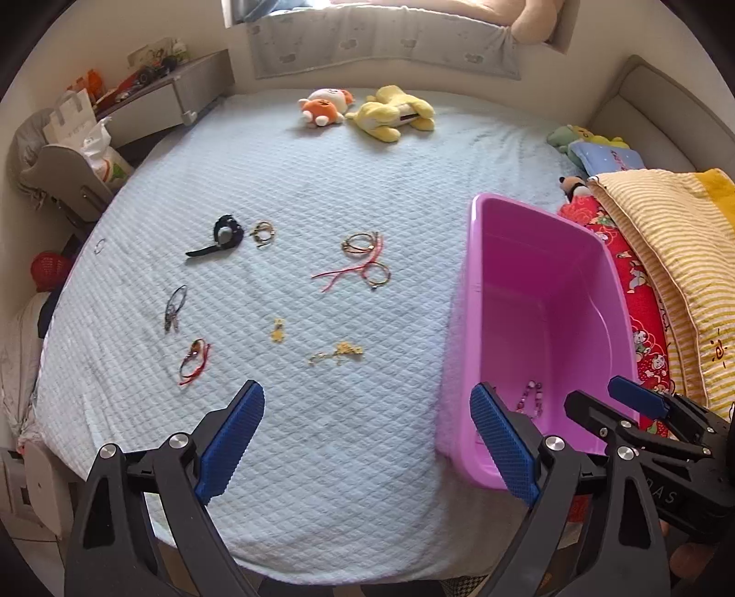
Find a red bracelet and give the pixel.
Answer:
(193, 361)

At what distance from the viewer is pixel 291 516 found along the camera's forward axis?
30.2cm

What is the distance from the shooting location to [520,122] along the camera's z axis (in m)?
0.855

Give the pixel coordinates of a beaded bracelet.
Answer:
(533, 397)

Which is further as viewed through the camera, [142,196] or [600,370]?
[142,196]

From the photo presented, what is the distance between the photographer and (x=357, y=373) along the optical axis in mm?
411

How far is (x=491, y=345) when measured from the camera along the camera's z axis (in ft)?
1.435

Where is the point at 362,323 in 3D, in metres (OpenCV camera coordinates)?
(-0.009, 0.027, 0.449)

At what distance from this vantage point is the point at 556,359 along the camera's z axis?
1.335 feet

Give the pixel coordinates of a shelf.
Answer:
(152,106)

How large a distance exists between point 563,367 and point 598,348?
0.086m

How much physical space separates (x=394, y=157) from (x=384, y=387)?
1.877 feet

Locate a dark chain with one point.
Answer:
(175, 306)

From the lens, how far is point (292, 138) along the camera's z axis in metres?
0.703

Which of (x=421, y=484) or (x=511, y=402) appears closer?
(x=421, y=484)

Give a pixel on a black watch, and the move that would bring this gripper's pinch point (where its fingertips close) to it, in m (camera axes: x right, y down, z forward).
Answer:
(221,237), offset (-0.308, -0.182, 0.393)

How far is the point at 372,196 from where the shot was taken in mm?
585

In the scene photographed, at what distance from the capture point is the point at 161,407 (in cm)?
35.9

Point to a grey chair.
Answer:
(65, 175)

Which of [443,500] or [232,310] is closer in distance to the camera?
[443,500]

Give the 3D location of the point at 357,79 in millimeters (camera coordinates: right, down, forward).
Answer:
(-44, -968, 907)

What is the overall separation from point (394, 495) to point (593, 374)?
1.100 feet

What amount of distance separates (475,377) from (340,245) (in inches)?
14.64
